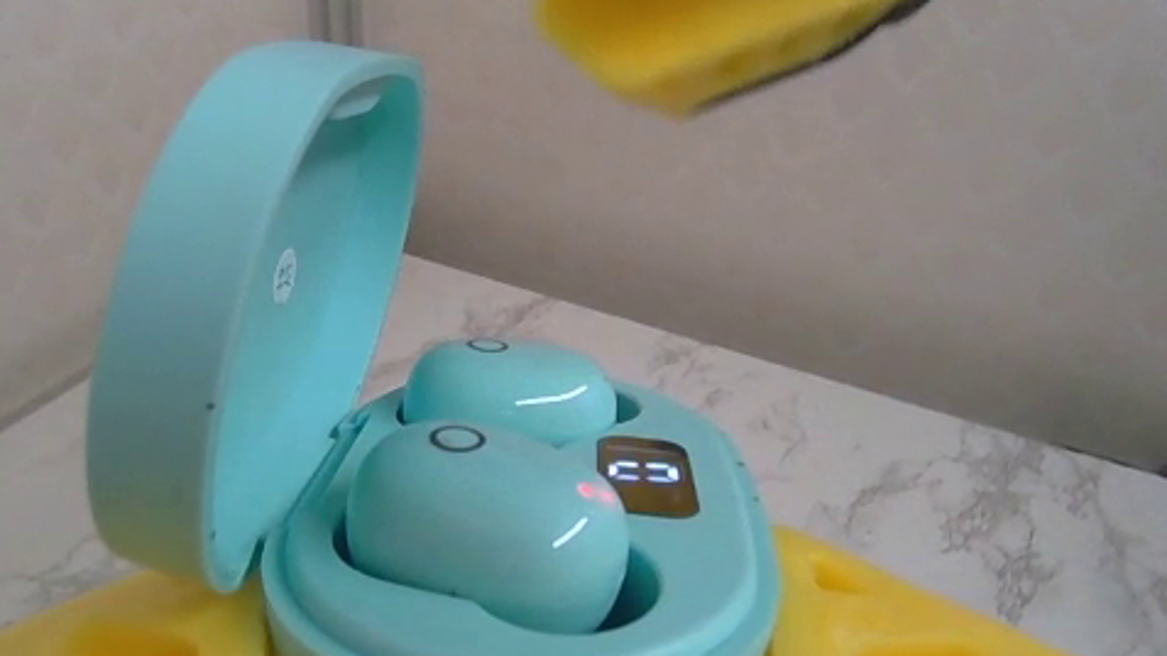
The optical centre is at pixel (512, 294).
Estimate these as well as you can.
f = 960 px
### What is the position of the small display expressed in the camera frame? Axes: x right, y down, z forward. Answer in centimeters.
[1.2, 1.5, 8.3]

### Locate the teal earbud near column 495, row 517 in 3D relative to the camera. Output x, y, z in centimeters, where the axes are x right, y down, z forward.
[-0.1, 1.5, 6.4]

